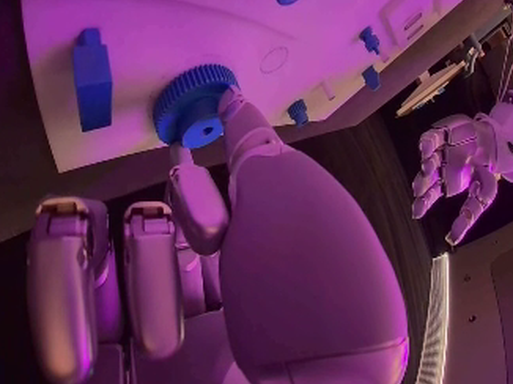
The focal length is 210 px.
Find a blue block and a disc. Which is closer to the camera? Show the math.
Blue block: at (93, 81), depth ≈ 5.5 cm
Disc: at (194, 106), depth ≈ 11.8 cm
Depths: 5.5 < 11.8
Closer to the camera: blue block
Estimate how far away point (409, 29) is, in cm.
16.1
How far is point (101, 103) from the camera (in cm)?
6.3
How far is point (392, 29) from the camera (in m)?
0.152
